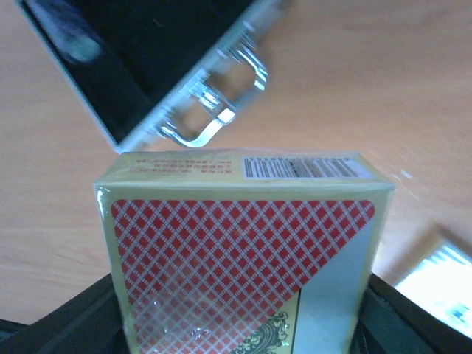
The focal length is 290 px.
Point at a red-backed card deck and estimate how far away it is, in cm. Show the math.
Position in the image: (217, 235)
Endpoints: (109, 252), (374, 252)
Size in the image = 374 - 109 = 265 px
Actual size: about 6.1 cm
Distance from the camera = focal length * actual size / size in the image = 290 * 6.1 / 265 = 6.7 cm
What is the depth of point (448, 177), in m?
0.209
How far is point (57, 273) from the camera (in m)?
0.384
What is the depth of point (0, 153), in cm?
39.0
